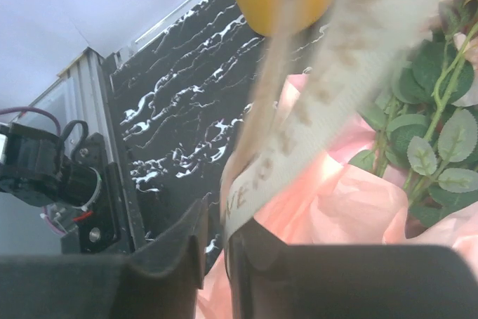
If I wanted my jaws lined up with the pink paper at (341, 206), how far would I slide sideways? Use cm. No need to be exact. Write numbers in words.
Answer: Nine centimetres right.
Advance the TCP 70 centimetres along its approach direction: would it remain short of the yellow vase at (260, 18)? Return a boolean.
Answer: False
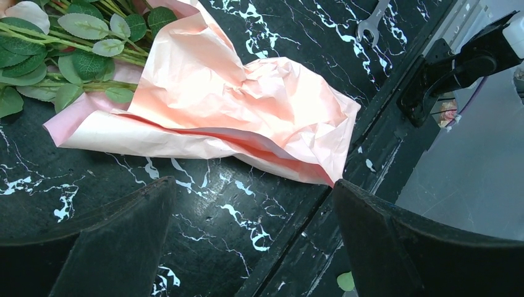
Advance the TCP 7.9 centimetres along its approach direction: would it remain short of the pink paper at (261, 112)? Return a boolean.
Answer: True
